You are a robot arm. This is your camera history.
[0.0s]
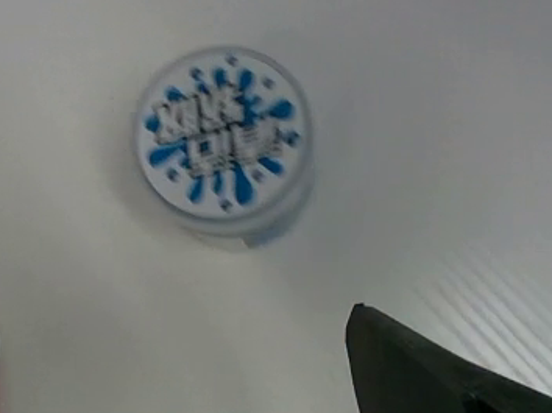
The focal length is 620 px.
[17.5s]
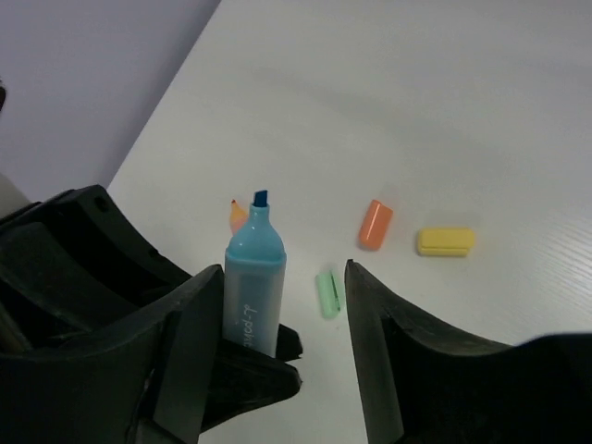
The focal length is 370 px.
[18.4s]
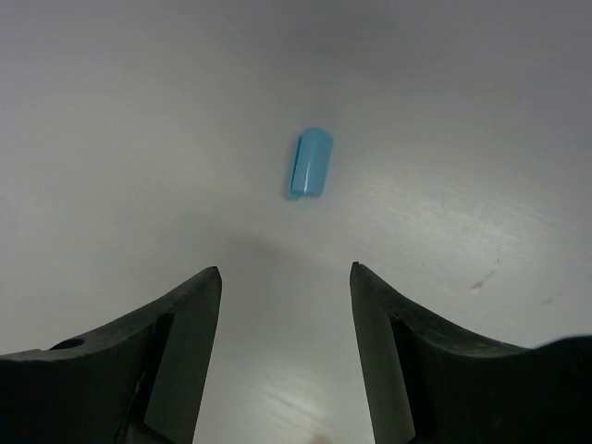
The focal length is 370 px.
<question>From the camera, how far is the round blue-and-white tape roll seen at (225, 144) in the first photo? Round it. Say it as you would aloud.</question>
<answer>twenty-one centimetres</answer>
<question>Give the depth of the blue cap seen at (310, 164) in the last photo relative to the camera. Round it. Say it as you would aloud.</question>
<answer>twenty-two centimetres</answer>
